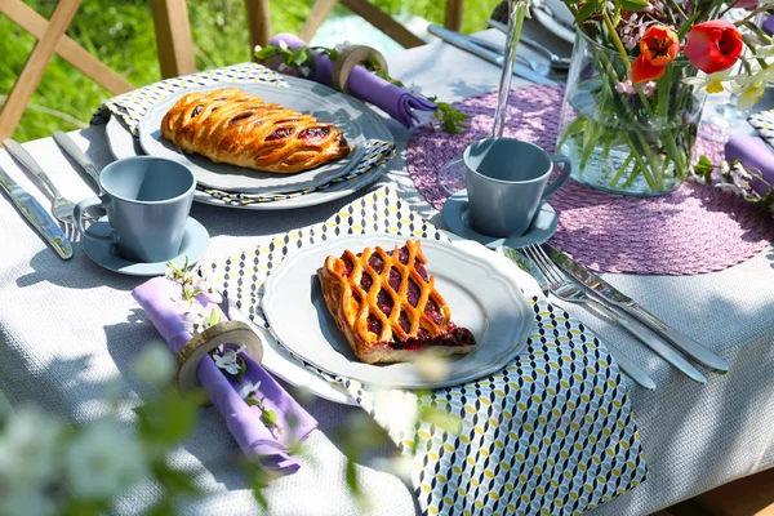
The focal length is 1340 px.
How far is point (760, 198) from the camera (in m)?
1.18
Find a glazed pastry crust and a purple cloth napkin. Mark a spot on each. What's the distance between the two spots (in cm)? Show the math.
Glazed pastry crust: pixel (252, 132), depth ≈ 117.9 cm
Purple cloth napkin: pixel (230, 388), depth ≈ 90.8 cm
Gap across the image ≈ 20.0 cm
Depth gap = 117.9 - 90.8 = 27.1 cm
Total distance = √(gap across the image² + depth gap²) = √(20.0² + 27.1²) = 33.7 cm
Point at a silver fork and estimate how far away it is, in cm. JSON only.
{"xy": [583, 298], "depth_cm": 105.1}
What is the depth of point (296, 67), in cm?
135.7
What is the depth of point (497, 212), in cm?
110.2
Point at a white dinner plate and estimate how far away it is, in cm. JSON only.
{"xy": [312, 199], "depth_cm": 113.8}
